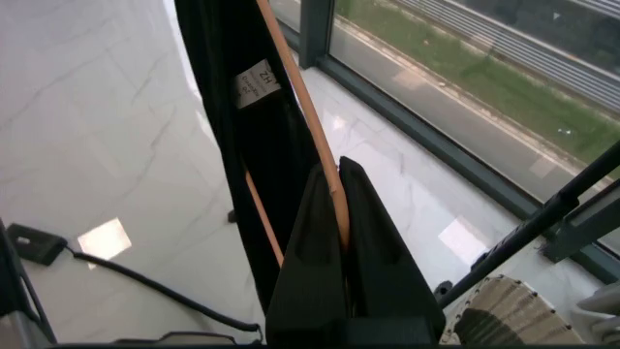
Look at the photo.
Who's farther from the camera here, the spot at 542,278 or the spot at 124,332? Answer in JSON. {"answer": "spot at 542,278"}
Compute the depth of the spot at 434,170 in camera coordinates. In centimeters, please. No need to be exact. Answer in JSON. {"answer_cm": 129}
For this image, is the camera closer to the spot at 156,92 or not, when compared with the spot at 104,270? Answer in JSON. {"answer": false}
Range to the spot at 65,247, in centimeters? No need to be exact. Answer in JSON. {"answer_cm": 108}
